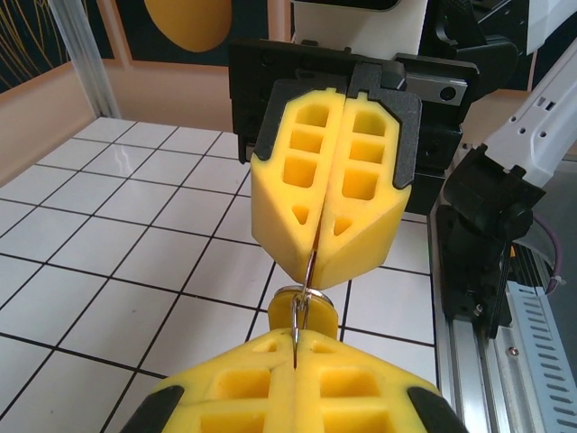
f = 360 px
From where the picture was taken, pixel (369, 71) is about 13.1 cm away.
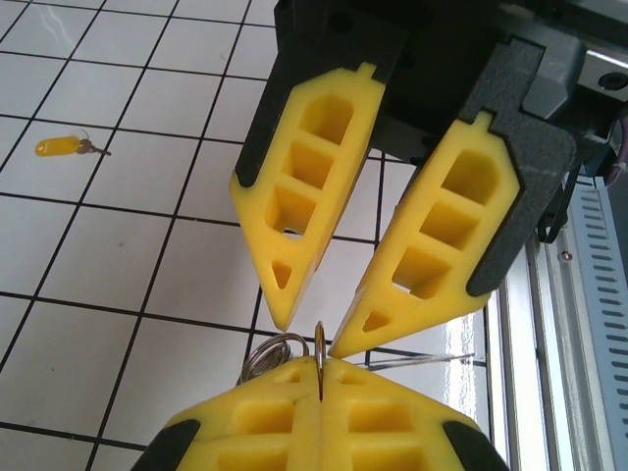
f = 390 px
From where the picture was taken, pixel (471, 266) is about 8.8 cm away.
